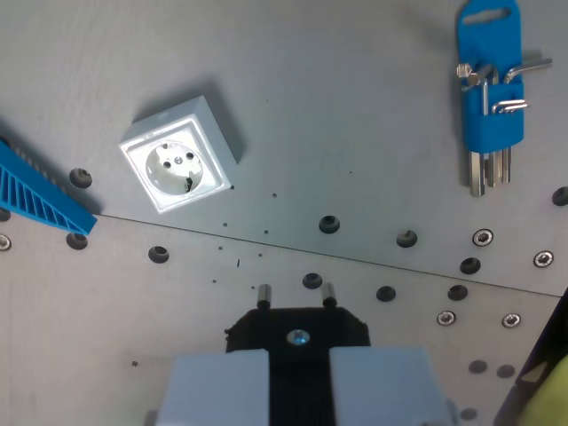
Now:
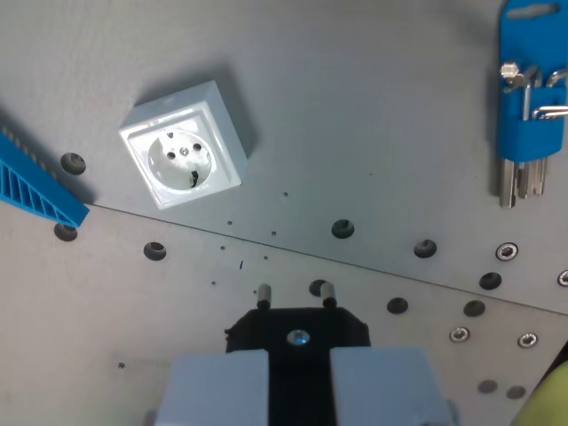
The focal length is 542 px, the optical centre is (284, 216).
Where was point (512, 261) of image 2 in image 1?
[488, 246]
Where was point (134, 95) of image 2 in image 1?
[132, 112]
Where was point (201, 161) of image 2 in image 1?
[194, 169]
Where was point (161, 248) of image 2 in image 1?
[164, 251]
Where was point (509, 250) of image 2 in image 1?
[485, 236]
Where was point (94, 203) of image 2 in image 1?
[101, 213]
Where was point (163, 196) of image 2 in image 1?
[162, 202]
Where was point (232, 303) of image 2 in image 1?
[233, 300]
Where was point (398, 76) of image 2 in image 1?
[368, 82]
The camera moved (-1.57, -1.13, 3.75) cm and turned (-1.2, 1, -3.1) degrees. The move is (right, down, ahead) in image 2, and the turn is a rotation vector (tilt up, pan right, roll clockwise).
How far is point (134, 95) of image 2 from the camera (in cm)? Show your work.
Same point in image 1: (132, 112)
Lens distortion: small
With the camera's turn undone = (132, 112) rotated by (1.2, -1, 3.1) degrees = (127, 91)
Parallax in x = 127 - 134 = -7 px, too small to triangulate
Depth ~ 37.8 cm
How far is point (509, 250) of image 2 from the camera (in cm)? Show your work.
Same point in image 1: (485, 236)
Lens distortion: small
With the camera's turn undone = (485, 236) rotated by (1.2, -1, 3.1) degrees = (473, 235)
Parallax in x = 473 - 509 = -36 px
Pixels from centre = 473 - 284 = 189 px
Depth = (focal length * move right - pixels from centre * move ahead) / parallax = (542 * (-1.57) - 189 * 3.75) / (-36) = (-850.94 - 708.75) / (-36) = -1559.69 / (-36) = 43.3 cm
